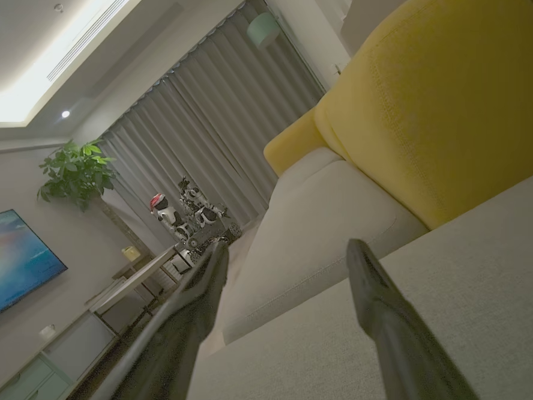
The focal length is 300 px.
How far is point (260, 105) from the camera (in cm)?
359.5
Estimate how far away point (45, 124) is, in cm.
331.5
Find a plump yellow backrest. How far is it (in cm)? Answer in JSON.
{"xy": [449, 111], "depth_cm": 48.5}
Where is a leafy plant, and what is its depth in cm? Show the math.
Location: (76, 168)
Opposite edges: (45, 200), (100, 155)
Size in the image = √((100 − 45)² + (200 − 155)²) = 71 px
Actual size ≈ 73.9 cm
Distance from the camera = focal length × actual size ÷ size in the image = 300 × 73.9 ÷ 71 = 312.3 cm
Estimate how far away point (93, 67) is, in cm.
307.1
